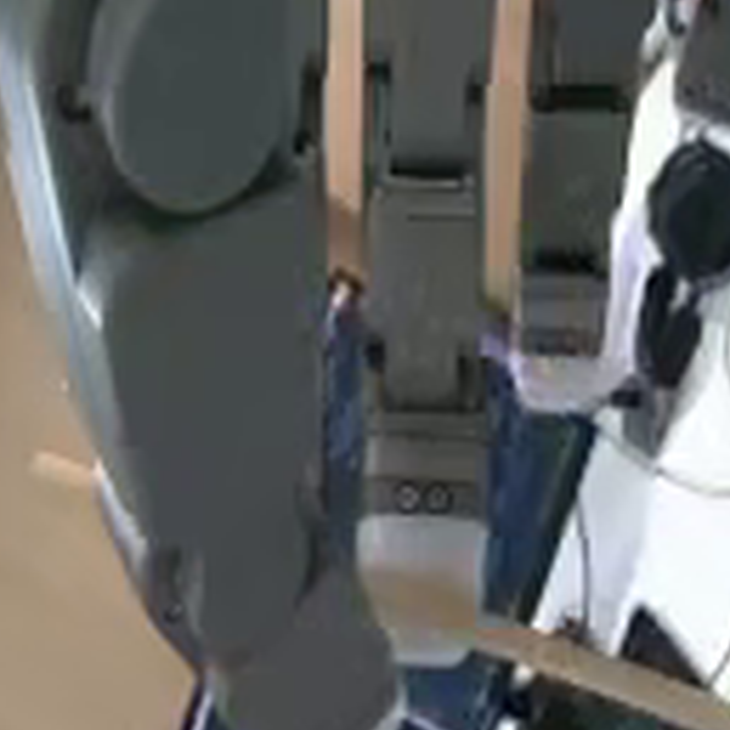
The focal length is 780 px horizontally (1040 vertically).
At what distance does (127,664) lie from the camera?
249.5 cm

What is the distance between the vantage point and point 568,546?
1026 mm

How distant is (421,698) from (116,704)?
1.916m

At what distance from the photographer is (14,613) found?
8.176 ft

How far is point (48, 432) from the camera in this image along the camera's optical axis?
2515mm

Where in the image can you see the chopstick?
(727, 715)

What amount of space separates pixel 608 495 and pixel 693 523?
0.224 m

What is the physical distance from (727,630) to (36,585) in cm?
232.9

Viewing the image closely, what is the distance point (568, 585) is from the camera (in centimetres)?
98.4

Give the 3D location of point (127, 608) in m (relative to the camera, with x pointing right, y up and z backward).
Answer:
(-0.756, -0.584, -2.501)

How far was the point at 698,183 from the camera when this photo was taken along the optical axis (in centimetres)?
81.6

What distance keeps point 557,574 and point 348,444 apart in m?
0.348

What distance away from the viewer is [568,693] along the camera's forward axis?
2.769 feet

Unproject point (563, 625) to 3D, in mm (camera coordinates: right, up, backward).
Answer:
(241, -239, -939)

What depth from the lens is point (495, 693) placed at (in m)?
0.847
